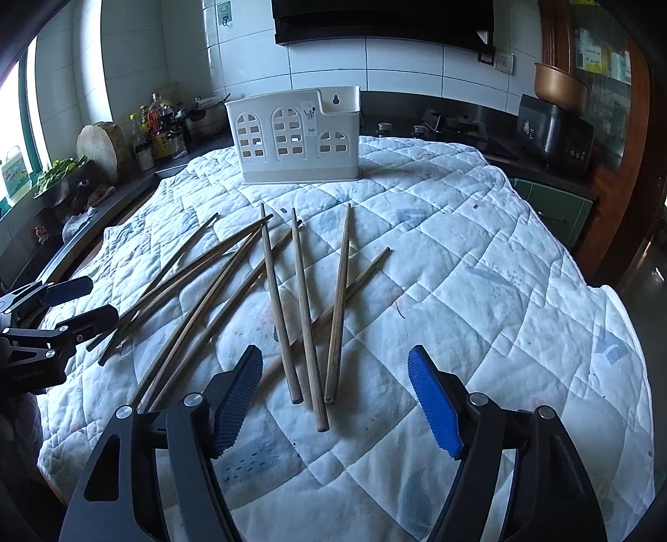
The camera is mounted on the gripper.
closer to camera (the surface at (178, 121) vs the surface at (388, 194)) - The surface at (388, 194)
the surface at (430, 81) distance to camera - 783 millimeters
camera depth of the surface at (455, 340) - 167 millimeters
line length the surface at (178, 121) to the surface at (455, 340) - 1102 millimeters
the surface at (309, 176) depth estimate - 359 millimeters
the surface at (310, 277) camera depth - 221 millimeters
the surface at (193, 186) camera depth - 419 millimeters
